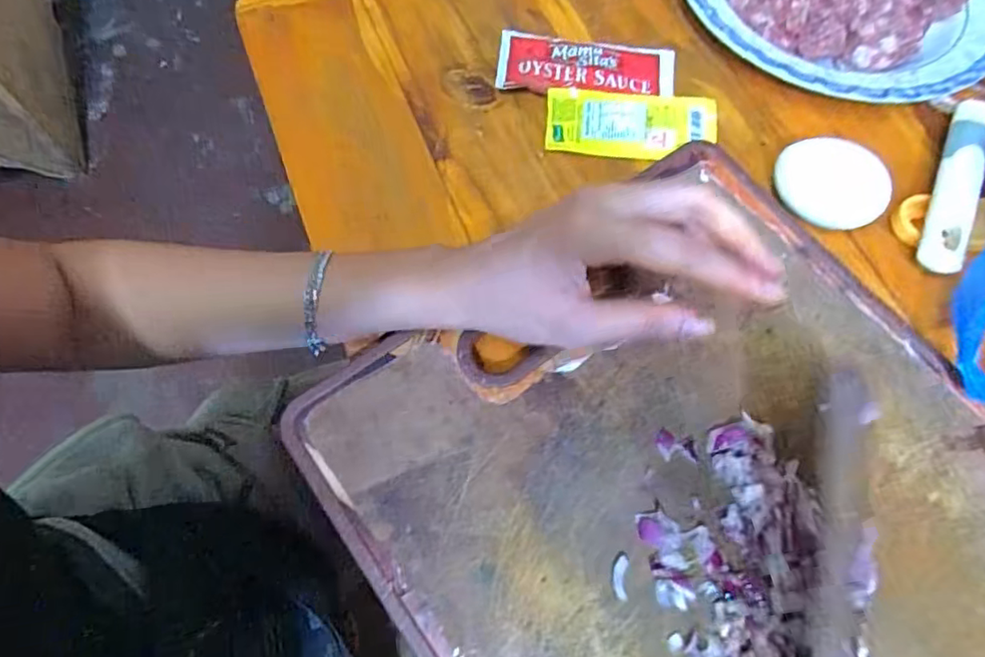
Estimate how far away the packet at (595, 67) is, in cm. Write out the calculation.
Opposite edges: (497, 60), (675, 76)
Actual span ≈ 11.7 cm
Apparent span = √((675 - 497)² + (76 - 60)²) = 179 px
Focal length ≈ 600 px
Depth = focal length · actual span / apparent span = 600 · 11.7 / 179 = 39.2 cm
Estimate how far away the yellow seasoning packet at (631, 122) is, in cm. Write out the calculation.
Opposite edges: (545, 122), (717, 133)
Actual span ≈ 10.9 cm
Apparent span = √((717 - 545)² + (133 - 122)²) = 172 px
Depth = focal length · actual span / apparent span = 600 · 10.9 / 172 = 38.0 cm
